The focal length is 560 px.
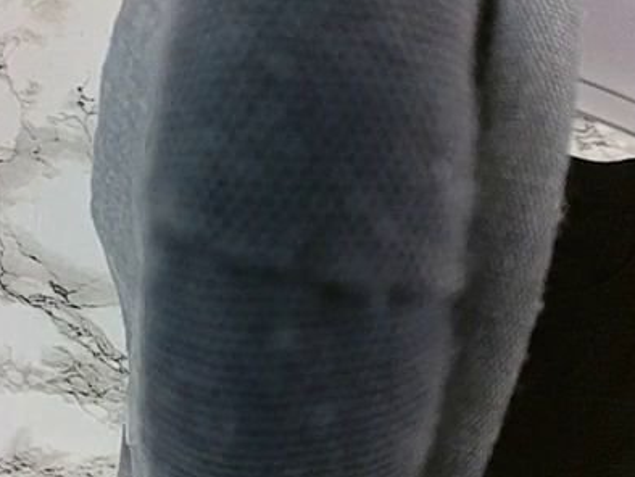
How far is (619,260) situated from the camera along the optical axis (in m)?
0.28

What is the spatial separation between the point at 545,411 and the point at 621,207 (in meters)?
0.12

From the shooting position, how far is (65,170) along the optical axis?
0.994ft

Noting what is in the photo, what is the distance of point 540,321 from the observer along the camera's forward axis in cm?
28.0

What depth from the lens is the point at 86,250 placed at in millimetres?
295

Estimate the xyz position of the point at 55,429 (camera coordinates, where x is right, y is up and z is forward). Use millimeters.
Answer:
(-145, -110, 278)

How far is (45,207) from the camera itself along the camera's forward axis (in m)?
0.30

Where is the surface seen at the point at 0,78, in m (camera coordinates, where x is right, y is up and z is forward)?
(-0.205, 0.106, 0.312)

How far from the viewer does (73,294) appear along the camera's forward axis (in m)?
0.29

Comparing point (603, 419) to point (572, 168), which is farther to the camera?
point (572, 168)

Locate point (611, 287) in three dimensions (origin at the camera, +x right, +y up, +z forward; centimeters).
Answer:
(16.4, -2.7, 28.0)

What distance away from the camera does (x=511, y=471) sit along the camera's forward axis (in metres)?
0.27

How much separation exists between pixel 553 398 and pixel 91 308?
0.845ft

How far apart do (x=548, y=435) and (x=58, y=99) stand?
0.34 meters

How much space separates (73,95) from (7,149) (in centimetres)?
5.4

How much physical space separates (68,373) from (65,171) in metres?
0.12

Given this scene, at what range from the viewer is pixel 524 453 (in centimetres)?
26.9

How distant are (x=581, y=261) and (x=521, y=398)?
80 mm

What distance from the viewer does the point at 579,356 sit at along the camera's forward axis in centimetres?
27.5
